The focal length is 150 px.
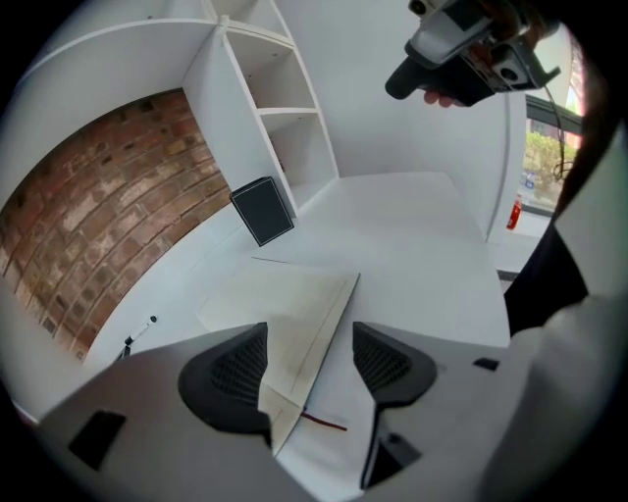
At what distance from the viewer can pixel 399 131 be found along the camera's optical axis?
18.49 inches

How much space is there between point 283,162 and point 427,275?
2.161 feet

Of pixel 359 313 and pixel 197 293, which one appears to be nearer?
pixel 359 313

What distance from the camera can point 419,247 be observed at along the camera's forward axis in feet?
0.591

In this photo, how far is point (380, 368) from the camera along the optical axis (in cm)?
6.1

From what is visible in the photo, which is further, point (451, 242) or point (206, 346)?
point (451, 242)

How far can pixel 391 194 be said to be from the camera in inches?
12.76

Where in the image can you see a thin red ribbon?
(324,423)

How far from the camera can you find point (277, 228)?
1.027ft

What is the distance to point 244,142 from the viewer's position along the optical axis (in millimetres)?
280

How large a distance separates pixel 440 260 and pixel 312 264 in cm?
17.5

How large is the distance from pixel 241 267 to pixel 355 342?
255 millimetres

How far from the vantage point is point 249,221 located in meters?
0.277

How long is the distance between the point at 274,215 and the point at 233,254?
0.472 ft

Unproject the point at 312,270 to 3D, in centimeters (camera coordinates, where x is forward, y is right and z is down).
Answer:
(20.9, -0.2, 2.7)

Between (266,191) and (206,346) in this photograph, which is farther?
(266,191)

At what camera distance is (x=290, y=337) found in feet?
0.466

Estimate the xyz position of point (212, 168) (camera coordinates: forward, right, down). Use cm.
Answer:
(42.7, -36.2, -29.8)
